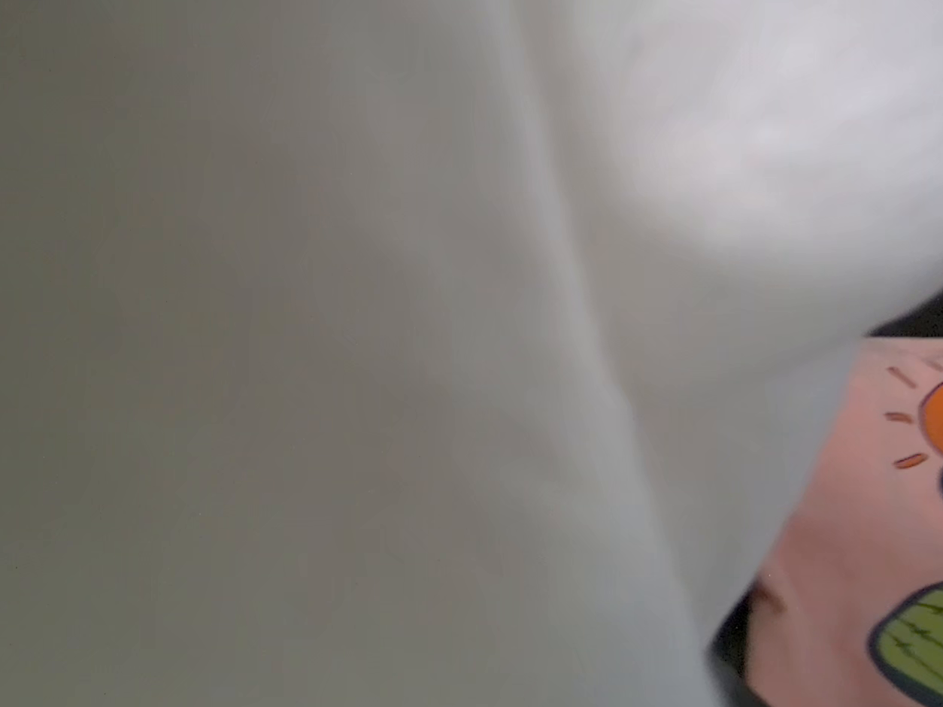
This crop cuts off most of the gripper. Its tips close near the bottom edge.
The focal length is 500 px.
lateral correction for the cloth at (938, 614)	Right.
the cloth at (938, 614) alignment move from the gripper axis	Right 19.5 cm; down 7.3 cm.
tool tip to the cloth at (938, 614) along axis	7.3 cm.
